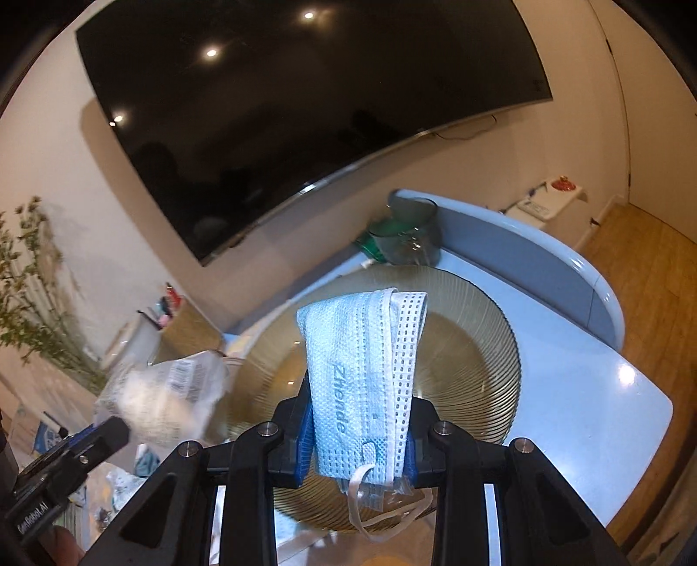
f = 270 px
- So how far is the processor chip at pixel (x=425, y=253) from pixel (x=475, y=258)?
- Not in view
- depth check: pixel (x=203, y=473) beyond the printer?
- Not in this picture
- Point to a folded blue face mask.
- (x=349, y=348)
